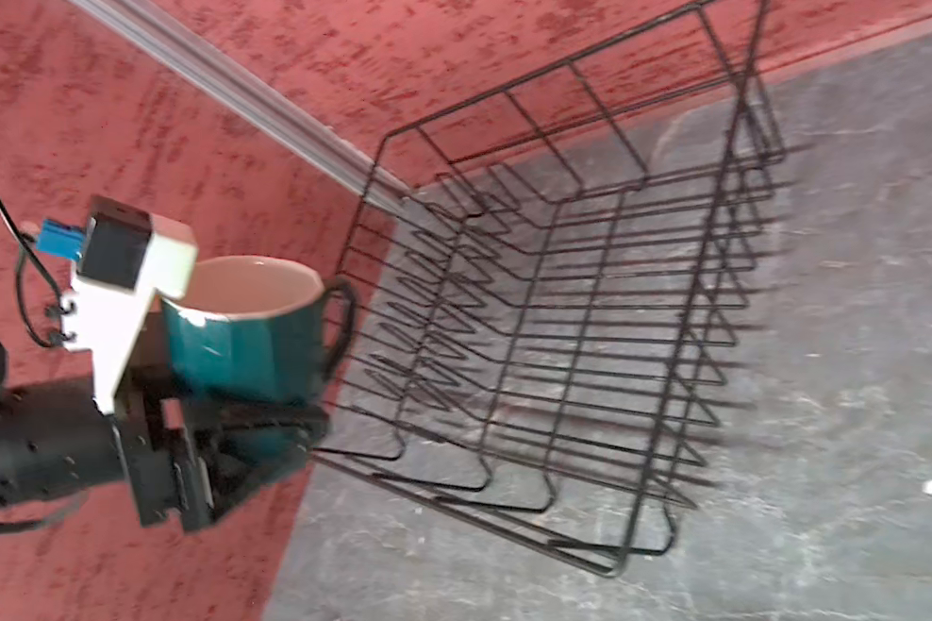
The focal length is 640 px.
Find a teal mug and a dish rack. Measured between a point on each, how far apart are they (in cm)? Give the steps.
Teal mug: at (245, 324), depth ≈ 31.9 cm
Dish rack: at (554, 273), depth ≈ 59.7 cm
Offset across the image ≈ 18.1 cm
Depth offset = 59.7 - 31.9 = 27.8 cm
Straight-line distance = √(offset across the image² + depth offset²) = √(18.1² + 27.8²) = 33.2 cm
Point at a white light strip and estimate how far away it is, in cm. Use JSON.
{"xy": [302, 127], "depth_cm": 81.3}
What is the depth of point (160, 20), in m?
0.697
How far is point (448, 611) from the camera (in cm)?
54.2
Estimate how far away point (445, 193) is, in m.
0.800
